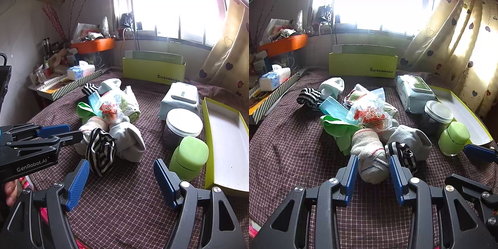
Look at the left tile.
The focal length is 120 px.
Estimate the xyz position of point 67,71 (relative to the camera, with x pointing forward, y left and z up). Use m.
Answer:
(0.562, 0.317, 0.302)

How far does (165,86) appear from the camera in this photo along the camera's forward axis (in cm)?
43.8

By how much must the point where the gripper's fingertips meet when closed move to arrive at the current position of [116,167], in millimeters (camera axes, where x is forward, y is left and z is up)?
(67, 11, -32)

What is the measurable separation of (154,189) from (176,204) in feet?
0.372

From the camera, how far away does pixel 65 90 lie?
0.463 meters

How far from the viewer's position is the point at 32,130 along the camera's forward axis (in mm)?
142

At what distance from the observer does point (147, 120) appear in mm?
291

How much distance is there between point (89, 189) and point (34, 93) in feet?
3.848

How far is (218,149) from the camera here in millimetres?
202

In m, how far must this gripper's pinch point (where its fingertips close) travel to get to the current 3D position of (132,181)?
0.070

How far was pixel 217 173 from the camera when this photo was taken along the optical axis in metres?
0.159

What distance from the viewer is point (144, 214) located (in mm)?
129

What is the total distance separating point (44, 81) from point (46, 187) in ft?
2.365

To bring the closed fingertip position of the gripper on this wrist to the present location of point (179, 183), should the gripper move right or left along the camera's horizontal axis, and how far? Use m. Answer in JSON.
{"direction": "right", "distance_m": 0.044}

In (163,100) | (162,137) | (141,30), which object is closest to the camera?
(162,137)

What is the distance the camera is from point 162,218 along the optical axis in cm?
12.2

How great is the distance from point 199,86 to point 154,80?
0.639 ft

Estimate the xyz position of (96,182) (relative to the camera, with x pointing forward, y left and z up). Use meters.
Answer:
(0.174, 0.046, -0.095)

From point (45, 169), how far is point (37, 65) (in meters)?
1.086

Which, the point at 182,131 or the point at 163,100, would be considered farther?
the point at 163,100

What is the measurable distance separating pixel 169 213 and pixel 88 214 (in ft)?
0.398

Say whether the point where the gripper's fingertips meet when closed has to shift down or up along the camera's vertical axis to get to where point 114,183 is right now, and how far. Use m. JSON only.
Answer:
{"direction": "down", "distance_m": 0.053}

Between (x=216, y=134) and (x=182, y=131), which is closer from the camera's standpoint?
(x=182, y=131)

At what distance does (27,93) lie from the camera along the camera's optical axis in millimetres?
822

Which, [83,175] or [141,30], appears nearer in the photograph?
[83,175]

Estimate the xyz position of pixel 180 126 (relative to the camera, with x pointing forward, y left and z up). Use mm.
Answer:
(182, -94, -2)

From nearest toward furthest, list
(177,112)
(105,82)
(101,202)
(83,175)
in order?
(83,175) → (101,202) → (177,112) → (105,82)
